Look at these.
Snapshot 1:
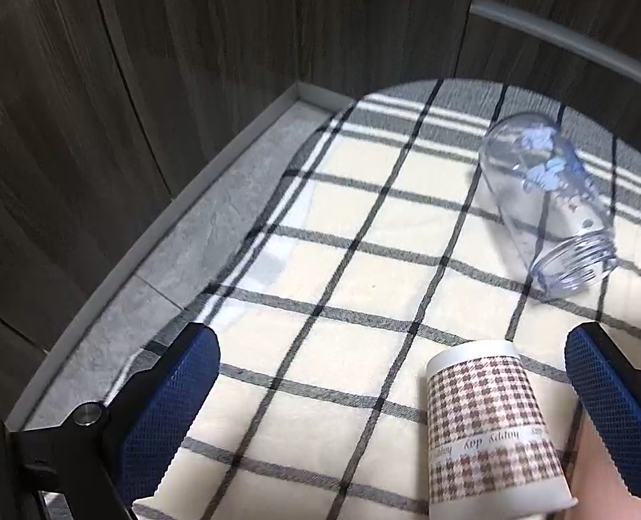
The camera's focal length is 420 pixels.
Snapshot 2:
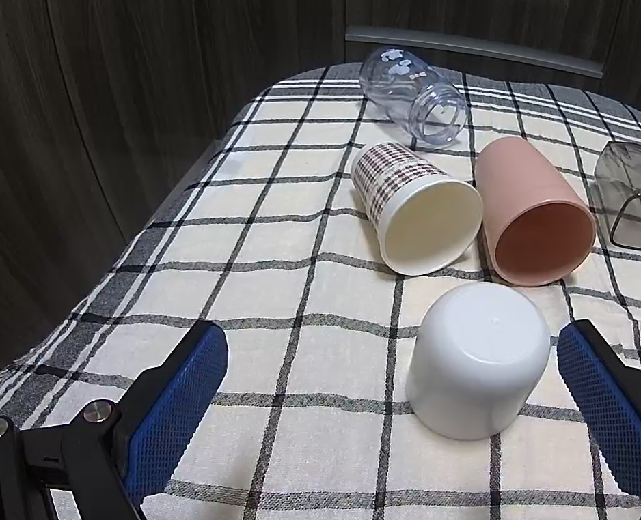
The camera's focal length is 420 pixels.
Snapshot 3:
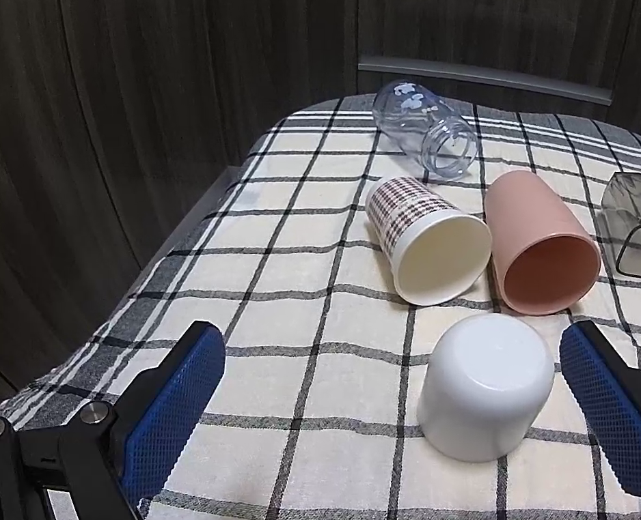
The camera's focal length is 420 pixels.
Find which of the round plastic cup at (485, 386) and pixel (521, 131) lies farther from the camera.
pixel (521, 131)
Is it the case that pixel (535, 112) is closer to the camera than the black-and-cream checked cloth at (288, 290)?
No.
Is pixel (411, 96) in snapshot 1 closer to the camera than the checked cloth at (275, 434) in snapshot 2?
No.
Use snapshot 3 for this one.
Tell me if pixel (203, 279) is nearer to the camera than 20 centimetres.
No.
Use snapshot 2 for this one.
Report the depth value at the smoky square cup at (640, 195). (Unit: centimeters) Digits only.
24.6
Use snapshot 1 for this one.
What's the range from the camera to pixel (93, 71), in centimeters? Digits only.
49.8
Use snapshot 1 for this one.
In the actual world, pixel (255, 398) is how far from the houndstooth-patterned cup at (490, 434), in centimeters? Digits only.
13.4
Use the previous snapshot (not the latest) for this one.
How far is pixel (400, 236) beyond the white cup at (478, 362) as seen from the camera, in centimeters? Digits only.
9.7
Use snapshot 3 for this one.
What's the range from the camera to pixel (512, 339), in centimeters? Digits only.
19.0
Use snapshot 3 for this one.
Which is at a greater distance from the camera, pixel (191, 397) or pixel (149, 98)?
pixel (149, 98)
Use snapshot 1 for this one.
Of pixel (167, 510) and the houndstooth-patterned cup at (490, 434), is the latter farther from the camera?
No.
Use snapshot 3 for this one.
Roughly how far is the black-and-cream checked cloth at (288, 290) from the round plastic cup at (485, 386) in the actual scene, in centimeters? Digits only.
17.5
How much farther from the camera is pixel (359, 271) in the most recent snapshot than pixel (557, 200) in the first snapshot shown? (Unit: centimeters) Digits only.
10.0
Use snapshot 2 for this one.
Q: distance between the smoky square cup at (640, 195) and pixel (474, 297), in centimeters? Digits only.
18.8
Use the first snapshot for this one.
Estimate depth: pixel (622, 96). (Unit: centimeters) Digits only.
55.8
